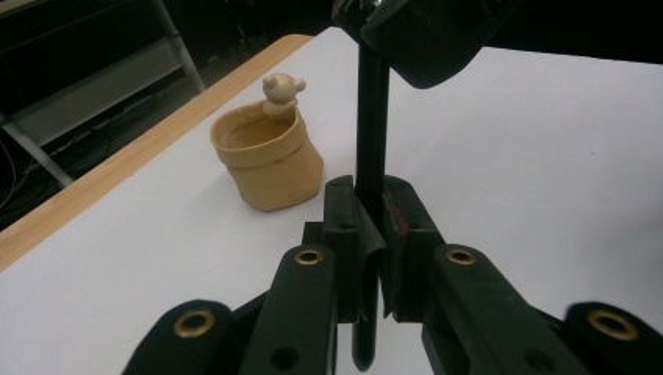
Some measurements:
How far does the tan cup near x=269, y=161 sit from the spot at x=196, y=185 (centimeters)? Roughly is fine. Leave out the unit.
13

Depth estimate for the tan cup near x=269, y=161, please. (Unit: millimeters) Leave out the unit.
268

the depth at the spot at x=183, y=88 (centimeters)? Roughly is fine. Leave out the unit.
171

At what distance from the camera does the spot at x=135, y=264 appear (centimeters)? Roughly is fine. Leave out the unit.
30

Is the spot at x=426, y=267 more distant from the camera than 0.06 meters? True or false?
True

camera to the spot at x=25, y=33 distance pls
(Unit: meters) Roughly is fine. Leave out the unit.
1.20

